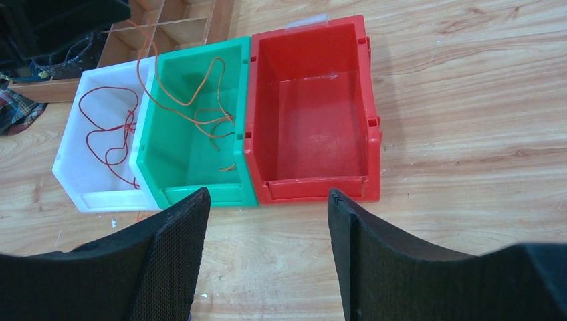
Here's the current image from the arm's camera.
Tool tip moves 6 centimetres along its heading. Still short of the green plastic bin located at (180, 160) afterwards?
Yes.

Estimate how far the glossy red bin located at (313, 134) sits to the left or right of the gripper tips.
4 centimetres right.

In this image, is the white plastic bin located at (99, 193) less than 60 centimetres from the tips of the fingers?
Yes.

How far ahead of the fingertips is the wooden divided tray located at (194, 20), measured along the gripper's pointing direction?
Around 32 centimetres.

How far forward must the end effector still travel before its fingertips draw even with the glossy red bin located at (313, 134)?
Around 16 centimetres.

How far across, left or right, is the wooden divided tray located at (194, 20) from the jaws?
12 centimetres left.

